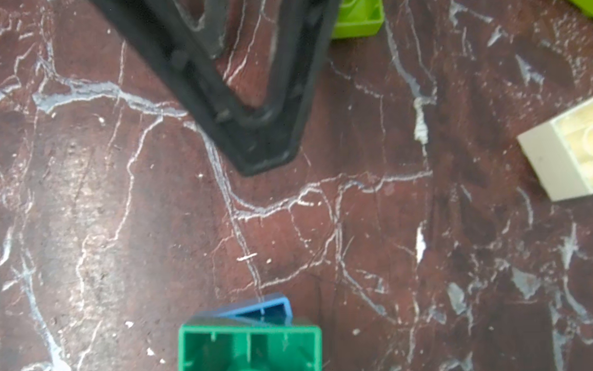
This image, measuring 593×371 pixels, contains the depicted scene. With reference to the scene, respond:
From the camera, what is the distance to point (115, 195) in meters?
0.157

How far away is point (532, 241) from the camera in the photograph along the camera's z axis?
0.587ft

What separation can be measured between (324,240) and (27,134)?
14.8cm

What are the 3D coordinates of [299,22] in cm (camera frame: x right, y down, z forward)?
(0.0, -2.7, 6.9)

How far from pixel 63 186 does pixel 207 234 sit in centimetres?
7.1

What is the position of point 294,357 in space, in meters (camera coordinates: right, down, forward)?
(-0.001, 0.039, 0.082)

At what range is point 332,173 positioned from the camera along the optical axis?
172 millimetres

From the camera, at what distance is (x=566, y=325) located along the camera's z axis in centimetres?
17.4

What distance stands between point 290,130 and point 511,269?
0.468 ft

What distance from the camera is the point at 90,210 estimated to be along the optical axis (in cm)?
15.4

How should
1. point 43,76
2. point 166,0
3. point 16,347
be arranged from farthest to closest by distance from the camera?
point 43,76
point 16,347
point 166,0

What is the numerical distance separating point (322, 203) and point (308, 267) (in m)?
0.028

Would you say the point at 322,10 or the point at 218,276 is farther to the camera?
the point at 218,276

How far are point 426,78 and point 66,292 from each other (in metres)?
0.193

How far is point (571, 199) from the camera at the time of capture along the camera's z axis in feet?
0.608

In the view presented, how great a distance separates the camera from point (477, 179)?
0.181 meters

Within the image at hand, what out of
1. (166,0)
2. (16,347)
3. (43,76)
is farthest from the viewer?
(43,76)

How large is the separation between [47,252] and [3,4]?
4.60 inches

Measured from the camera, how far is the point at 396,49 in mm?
188

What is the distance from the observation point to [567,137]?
0.165 meters

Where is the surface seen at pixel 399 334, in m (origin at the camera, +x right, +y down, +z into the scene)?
(0.046, 0.064, 0.163)

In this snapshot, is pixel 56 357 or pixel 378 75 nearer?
pixel 56 357

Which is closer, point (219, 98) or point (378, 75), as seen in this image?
point (219, 98)
